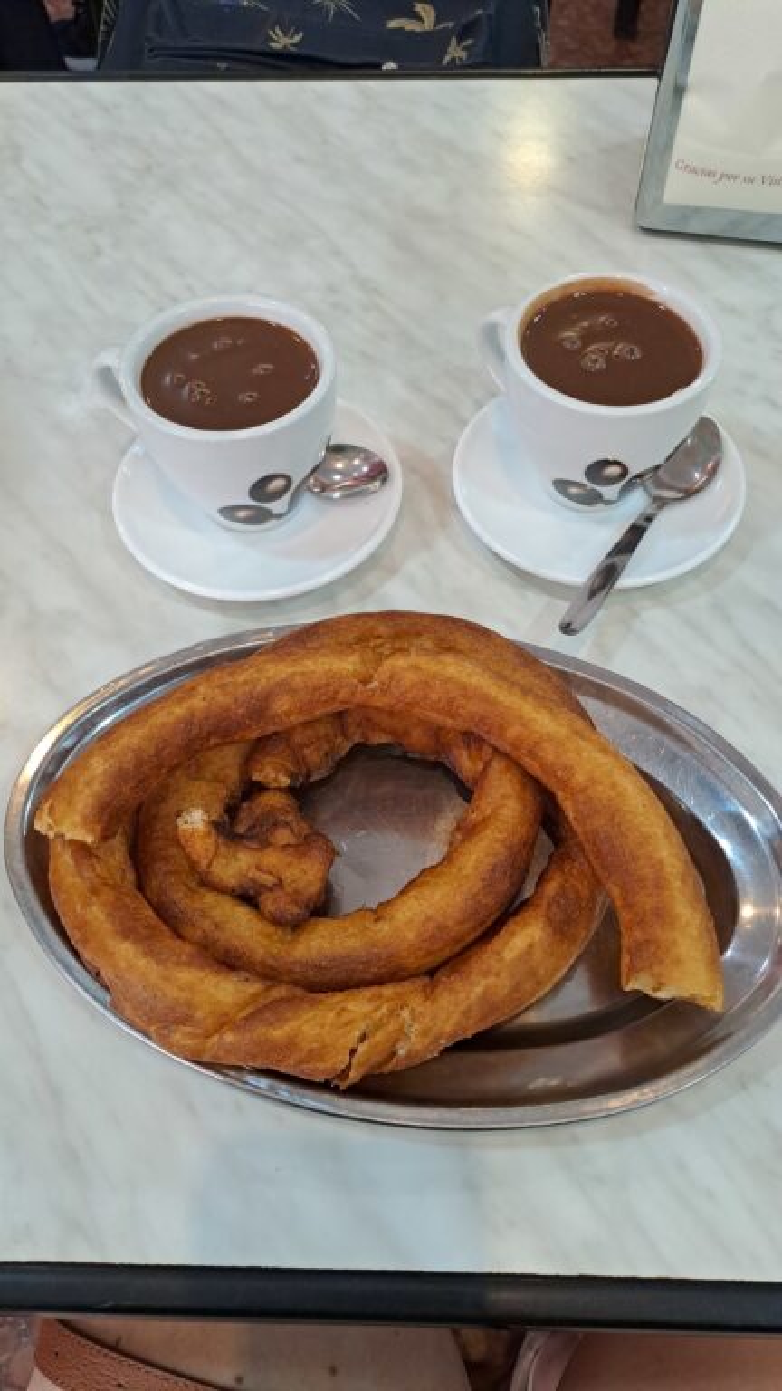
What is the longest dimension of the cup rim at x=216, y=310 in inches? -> Roughly 3.8 inches at its longest.
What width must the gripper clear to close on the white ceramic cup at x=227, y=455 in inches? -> About 3.7 inches, judging by the image.
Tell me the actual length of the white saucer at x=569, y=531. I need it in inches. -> 5.1 inches.
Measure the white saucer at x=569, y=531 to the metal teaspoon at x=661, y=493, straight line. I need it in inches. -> Straight line: 1.8 inches.
